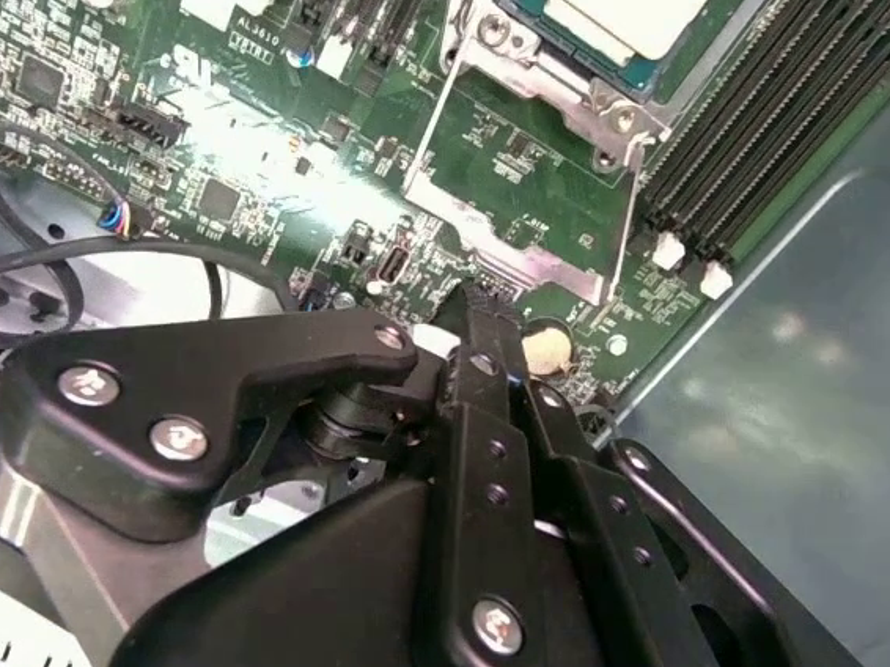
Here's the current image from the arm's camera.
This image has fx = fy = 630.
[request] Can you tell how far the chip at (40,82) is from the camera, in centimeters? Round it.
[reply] around 18cm
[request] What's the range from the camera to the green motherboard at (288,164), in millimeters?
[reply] around 196mm
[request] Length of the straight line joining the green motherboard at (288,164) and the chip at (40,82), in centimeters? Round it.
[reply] around 7cm
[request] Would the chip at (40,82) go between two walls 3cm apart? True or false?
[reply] true
